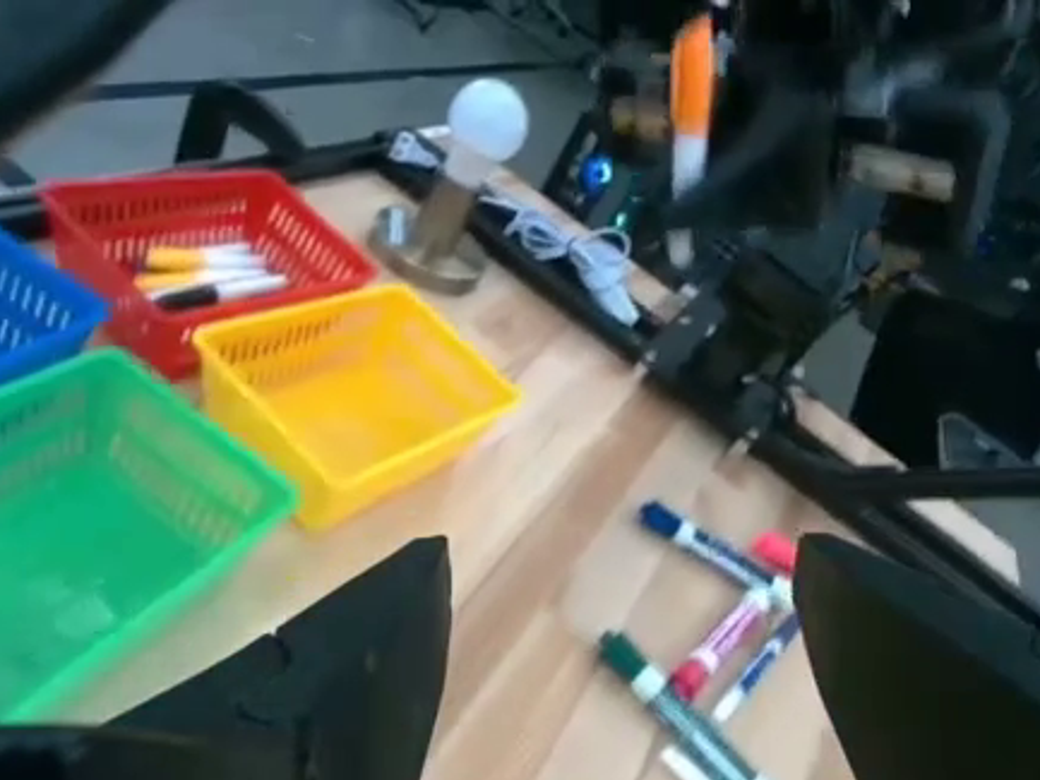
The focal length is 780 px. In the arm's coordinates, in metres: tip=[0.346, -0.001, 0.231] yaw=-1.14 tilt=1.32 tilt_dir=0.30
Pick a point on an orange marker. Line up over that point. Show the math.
Orange marker: at (692, 99)
Going straight down, the gripper lands: below the picture
Gap right in the picture ≈ 0.036 m
Gap up in the picture ≈ 0.254 m
Picture right, in the arm's axes = (cos(yaw), sin(yaw)) = (cos(-1.14), sin(-1.14)) = (0.418, -0.909)
Picture up, in the arm's axes = (-sin(yaw), cos(yaw)) = (0.909, 0.418)
Move = gap right × picture right + gap up × picture up = 0.036 × (0.418, -0.909) + 0.254 × (0.909, 0.418) = (0.246, 0.073) m
Goal = tip + move = (0.346, -0.001) + (0.246, 0.073) = (0.592, 0.072) m
Distance to move = √(0.246² + 0.073²) = 0.257 m
Already lined up (within 0.02 m)? 0.257 ≥ 0.02, so no
